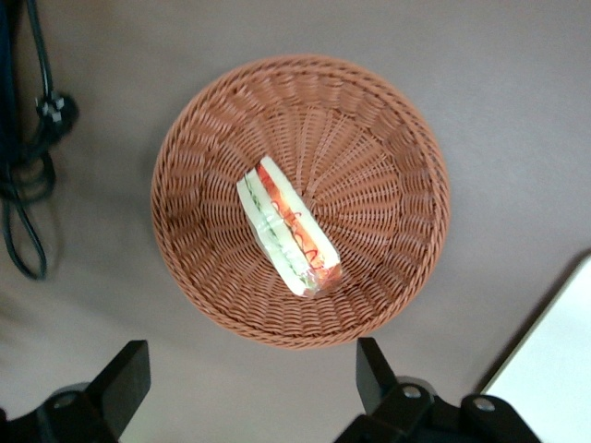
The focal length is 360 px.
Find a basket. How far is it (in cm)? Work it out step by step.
Position in the image: (388, 147)
Edge pixels: (151, 202), (449, 202)
Size in pixels = 449 - 151 = 298 px
True size ≈ 28.9 cm
Distance = focal length × true size / size in pixels = 360 × 28.9 / 298 = 34.9 cm
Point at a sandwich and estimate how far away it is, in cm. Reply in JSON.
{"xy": [286, 225], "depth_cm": 32.0}
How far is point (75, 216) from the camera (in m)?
0.427
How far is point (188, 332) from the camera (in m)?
0.456
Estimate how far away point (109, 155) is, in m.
0.406
